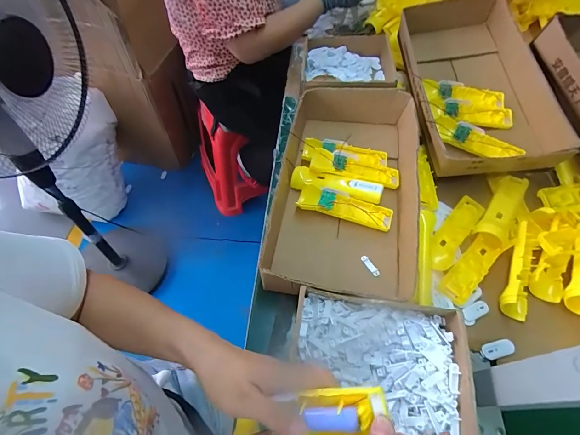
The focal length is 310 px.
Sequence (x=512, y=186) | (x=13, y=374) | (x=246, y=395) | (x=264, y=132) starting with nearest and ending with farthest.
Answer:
1. (x=13, y=374)
2. (x=246, y=395)
3. (x=512, y=186)
4. (x=264, y=132)

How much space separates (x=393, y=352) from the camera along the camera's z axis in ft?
1.372

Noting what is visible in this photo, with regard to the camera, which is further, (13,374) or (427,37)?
(427,37)

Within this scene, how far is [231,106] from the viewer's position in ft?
3.414

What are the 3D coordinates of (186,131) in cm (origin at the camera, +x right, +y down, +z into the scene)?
(-47.1, -39.0, 143.1)

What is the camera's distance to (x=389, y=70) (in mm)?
801

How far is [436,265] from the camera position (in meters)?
0.499

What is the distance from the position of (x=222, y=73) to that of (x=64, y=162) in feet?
2.325

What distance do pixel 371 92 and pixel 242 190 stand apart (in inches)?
31.31

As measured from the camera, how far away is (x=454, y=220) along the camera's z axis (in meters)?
0.532

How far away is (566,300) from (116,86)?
1.465m

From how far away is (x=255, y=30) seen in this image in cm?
75.9

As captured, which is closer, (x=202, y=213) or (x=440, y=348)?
(x=440, y=348)

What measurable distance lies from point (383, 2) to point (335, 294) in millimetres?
874

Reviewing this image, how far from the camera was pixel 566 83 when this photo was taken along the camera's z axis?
0.574 metres

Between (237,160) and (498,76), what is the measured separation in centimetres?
86.8

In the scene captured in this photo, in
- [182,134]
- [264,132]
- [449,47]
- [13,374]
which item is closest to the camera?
[13,374]

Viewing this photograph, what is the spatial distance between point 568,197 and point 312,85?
1.727 feet

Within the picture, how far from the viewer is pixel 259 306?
48.7 centimetres

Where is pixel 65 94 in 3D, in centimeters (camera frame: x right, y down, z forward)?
(-69.0, -37.6, 96.7)

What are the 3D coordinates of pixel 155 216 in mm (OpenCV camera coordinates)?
(-616, -5, 1441)

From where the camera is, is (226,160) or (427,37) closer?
(427,37)

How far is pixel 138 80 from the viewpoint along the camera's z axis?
112.9cm
